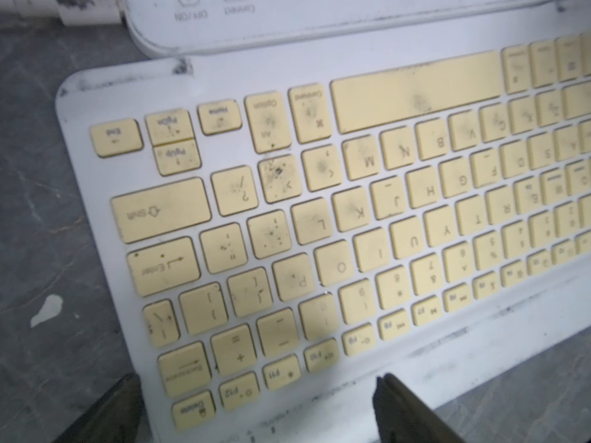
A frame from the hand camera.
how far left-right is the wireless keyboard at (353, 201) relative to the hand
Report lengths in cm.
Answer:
right by 4 cm
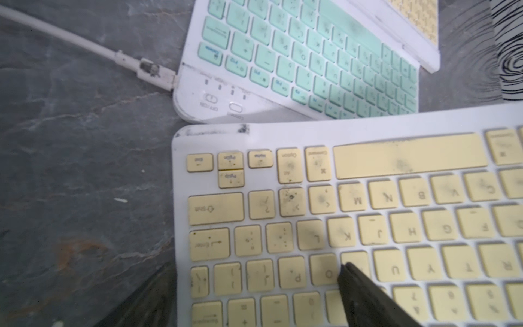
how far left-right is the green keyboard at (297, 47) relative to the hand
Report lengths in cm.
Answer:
right by 3 cm
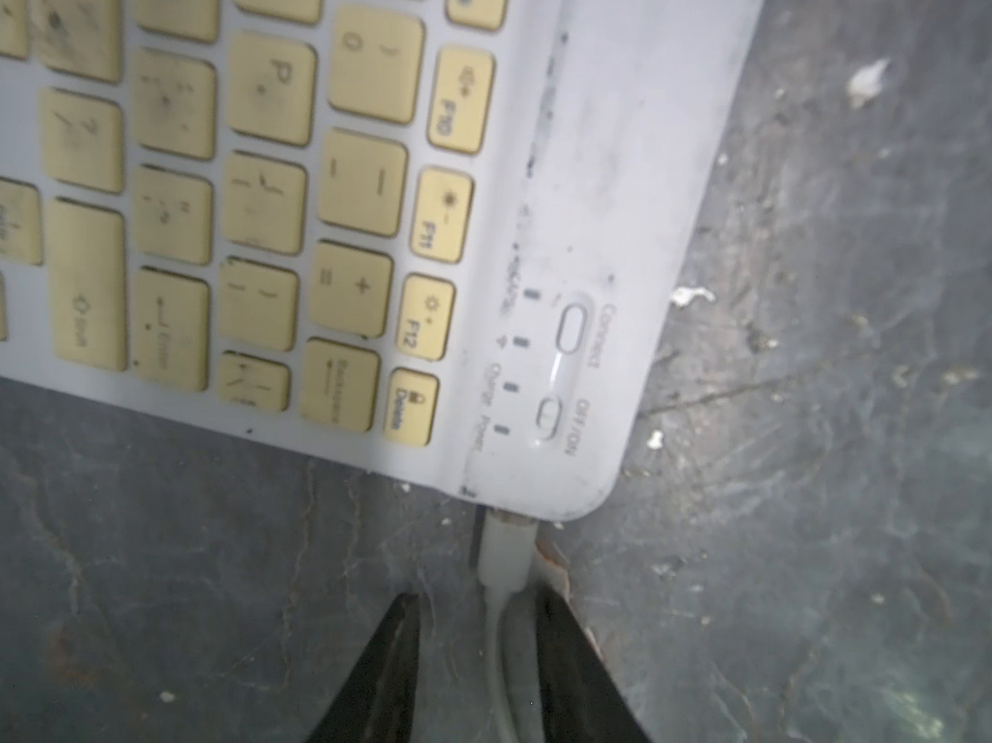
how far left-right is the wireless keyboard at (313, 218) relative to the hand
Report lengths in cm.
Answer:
left by 3 cm
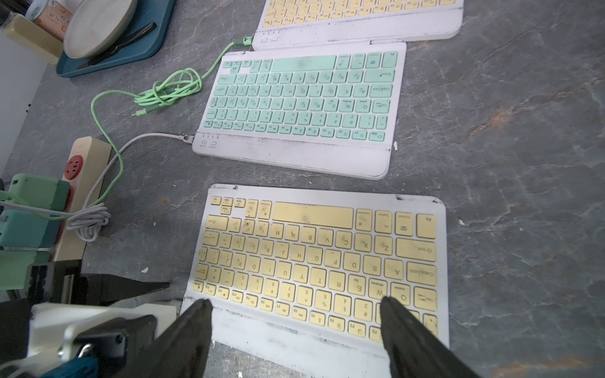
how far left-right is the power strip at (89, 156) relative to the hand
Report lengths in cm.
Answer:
left by 32 cm
